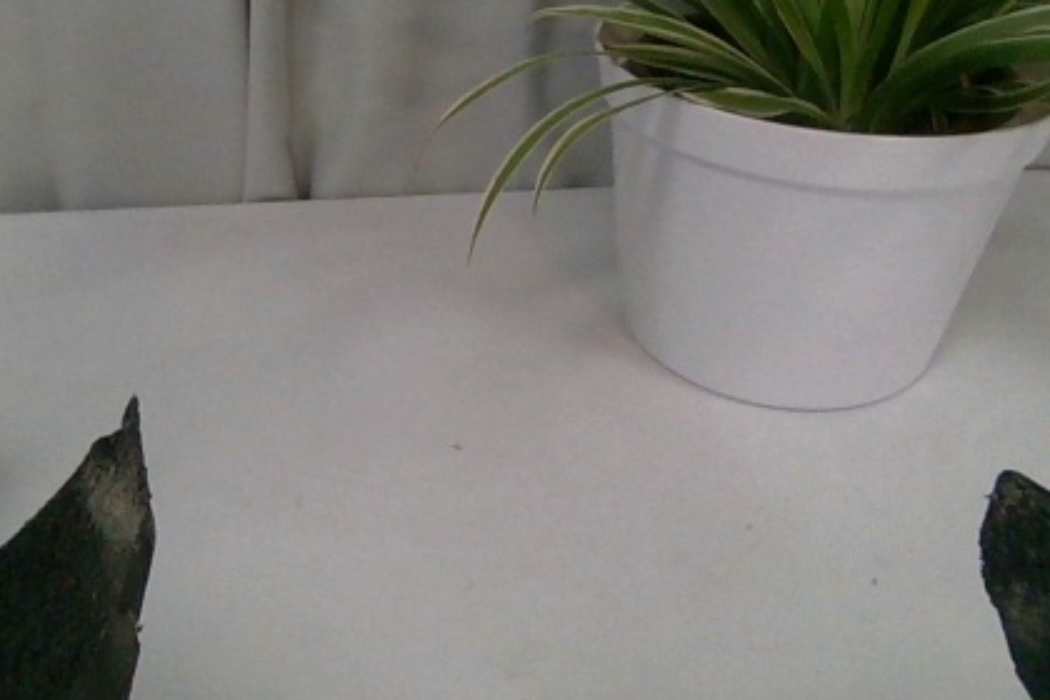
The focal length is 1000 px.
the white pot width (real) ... 14.0 centimetres
